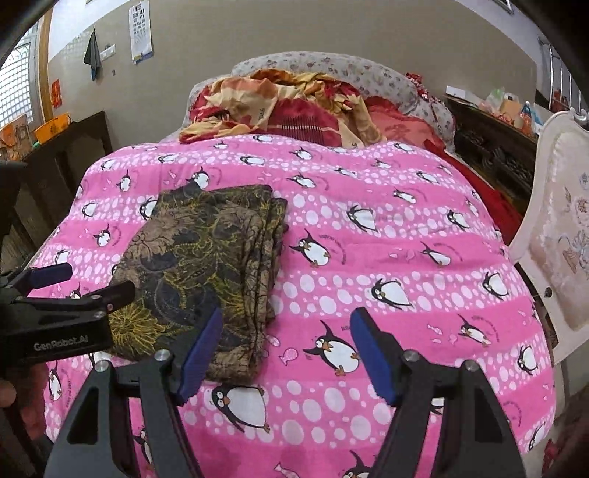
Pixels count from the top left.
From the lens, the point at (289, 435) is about six inches away.
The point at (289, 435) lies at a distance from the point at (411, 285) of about nine inches.
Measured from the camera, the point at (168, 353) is three inches away.
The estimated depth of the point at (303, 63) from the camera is twenty-nine inches.
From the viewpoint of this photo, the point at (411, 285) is eleven inches away.
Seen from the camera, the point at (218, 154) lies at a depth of seventeen inches.
